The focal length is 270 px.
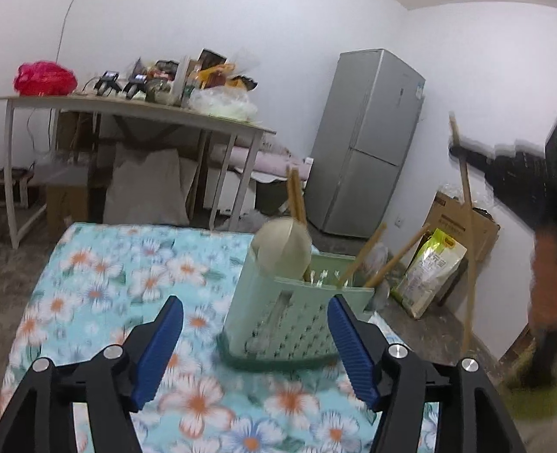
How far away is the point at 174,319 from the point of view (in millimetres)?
106

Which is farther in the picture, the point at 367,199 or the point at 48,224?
the point at 367,199

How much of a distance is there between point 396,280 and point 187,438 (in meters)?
1.96

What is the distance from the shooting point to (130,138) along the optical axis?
164.7 cm

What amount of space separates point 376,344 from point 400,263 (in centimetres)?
238.3

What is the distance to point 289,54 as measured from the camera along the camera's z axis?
79.34 inches

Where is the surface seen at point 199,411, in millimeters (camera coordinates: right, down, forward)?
(-73, 181, 206)

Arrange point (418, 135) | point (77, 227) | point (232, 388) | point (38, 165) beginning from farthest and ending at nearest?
1. point (418, 135)
2. point (38, 165)
3. point (77, 227)
4. point (232, 388)

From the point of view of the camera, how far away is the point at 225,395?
233 millimetres

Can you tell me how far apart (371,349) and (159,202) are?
1537mm

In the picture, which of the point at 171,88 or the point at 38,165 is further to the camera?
the point at 171,88

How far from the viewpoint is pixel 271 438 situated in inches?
8.04

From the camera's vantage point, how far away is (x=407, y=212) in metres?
2.21

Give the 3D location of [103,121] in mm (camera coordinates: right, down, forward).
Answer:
(-1340, -836, 1634)

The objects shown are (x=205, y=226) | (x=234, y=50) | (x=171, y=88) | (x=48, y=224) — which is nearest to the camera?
(x=48, y=224)

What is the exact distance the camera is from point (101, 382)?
0.180 feet

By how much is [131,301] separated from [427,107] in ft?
8.60

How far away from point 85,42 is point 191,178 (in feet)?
5.42

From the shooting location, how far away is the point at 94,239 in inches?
15.41

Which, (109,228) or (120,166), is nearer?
(109,228)

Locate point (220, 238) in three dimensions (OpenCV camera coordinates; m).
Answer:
(-0.112, 0.024, 0.507)

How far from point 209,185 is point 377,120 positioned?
1.39 metres

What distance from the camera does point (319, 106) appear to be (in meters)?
2.33
